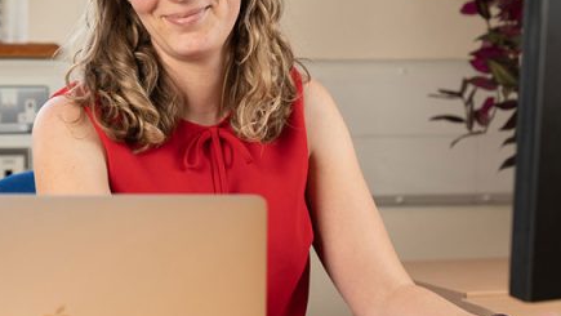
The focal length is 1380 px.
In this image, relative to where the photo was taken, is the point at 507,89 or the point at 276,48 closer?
the point at 276,48

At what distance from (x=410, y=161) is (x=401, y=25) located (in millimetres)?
340

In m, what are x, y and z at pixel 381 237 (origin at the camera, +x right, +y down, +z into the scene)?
(0.15, 0.12, 2.07)

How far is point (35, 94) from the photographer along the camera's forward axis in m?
3.07

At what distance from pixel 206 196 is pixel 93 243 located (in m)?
0.11

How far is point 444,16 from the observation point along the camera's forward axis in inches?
137

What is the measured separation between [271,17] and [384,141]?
49.3 inches

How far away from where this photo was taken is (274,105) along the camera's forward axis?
6.81ft

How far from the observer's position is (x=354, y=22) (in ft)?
11.1

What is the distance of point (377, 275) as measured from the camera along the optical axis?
2.01 metres

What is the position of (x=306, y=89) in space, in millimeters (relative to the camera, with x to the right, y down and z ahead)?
(40, -108, 2182)

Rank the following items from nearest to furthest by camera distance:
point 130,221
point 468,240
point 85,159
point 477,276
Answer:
point 130,221, point 85,159, point 477,276, point 468,240

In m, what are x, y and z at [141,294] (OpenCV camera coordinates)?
(-0.12, 0.12, 1.23)

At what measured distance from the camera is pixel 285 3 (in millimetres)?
3311

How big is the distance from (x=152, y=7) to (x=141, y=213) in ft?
2.71

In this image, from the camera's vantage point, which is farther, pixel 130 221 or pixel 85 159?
pixel 85 159

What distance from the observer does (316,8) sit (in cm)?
335

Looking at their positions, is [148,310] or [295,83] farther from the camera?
[295,83]

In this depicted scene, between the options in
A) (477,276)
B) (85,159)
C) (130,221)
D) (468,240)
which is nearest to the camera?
(130,221)

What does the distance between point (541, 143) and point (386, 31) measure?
7.56 ft

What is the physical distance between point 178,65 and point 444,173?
4.97 ft

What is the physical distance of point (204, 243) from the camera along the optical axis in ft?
4.05

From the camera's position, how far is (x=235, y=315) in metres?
1.25
